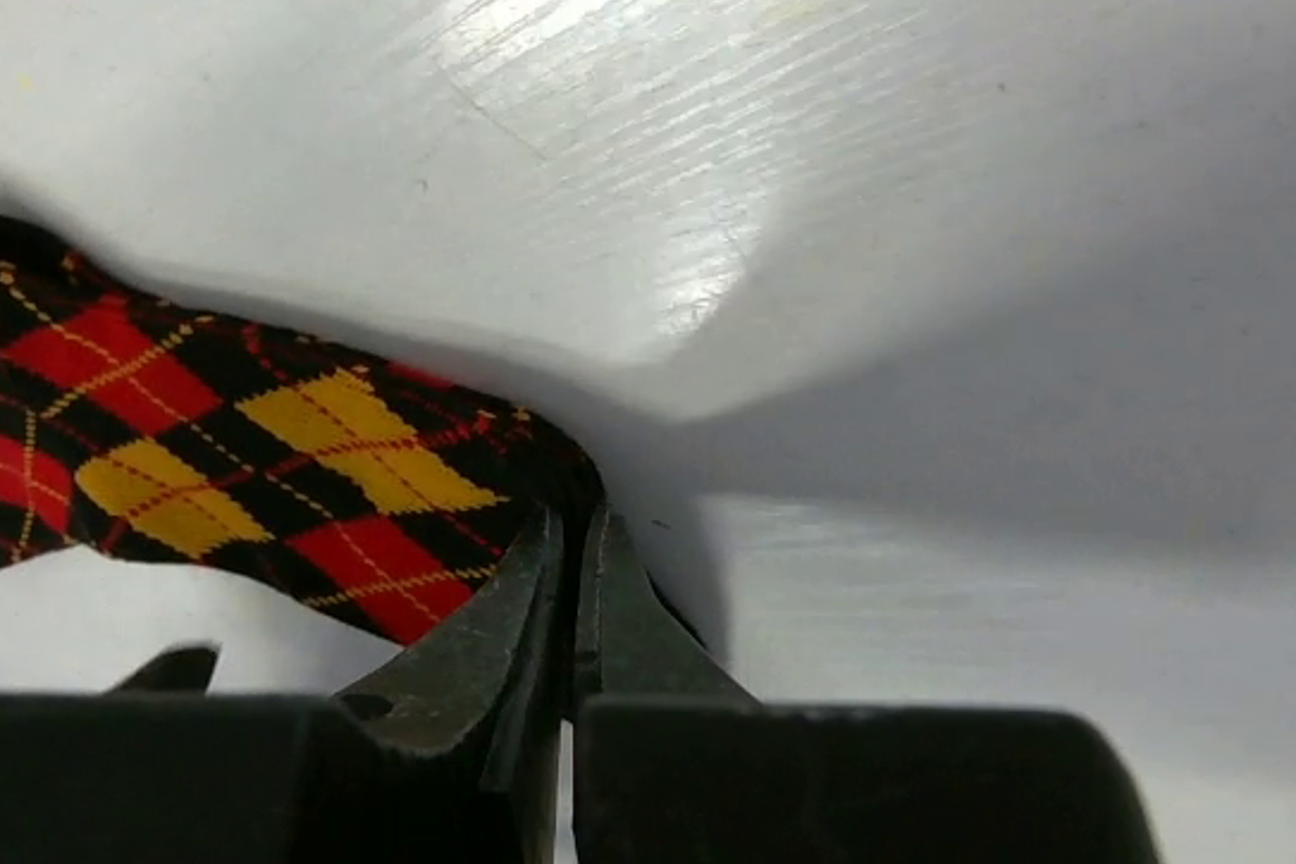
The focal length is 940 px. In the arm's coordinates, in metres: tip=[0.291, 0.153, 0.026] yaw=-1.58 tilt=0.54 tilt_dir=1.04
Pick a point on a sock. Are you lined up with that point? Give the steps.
Sock: pixel (29, 406)
Spot straight below the gripper: (631, 474)
Offset right in the picture ≈ -0.146 m
Offset up in the picture ≈ -0.019 m (measured in the arm's xy plane; from this camera angle, the point appears above the landing spot)
Picture right, in the arm's axes = (cos(yaw), sin(yaw)) = (cos(-1.58), sin(-1.58)) = (-0.009, -1.000)
Picture up, in the arm's axes = (-sin(yaw), cos(yaw)) = (1.000, -0.009)
Move = offset right × picture right + offset up × picture up = -0.146 × (-0.009, -1.000) + (-0.019) × (1.000, -0.009) = (-0.018, 0.146) m
New position = tip + move = (0.291, 0.153) + (-0.018, 0.146) = (0.273, 0.299) m
Length of the move = √((-0.018)² + 0.146²) = 0.147 m
Lined up (within 0.02 m)? 0.147 ≥ 0.02, so no
